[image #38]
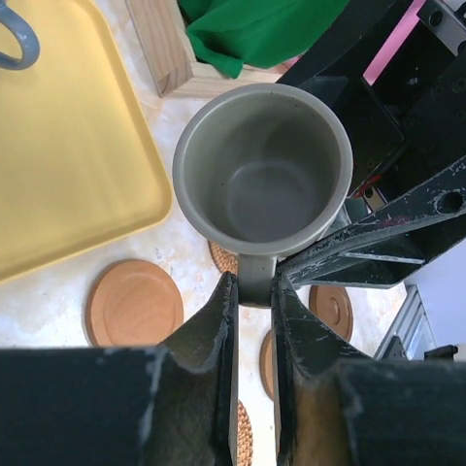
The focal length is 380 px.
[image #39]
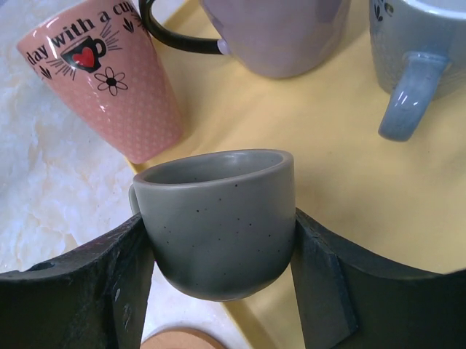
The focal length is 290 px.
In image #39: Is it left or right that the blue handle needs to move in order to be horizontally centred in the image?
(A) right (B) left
B
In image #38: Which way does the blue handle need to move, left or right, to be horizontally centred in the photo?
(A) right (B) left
A
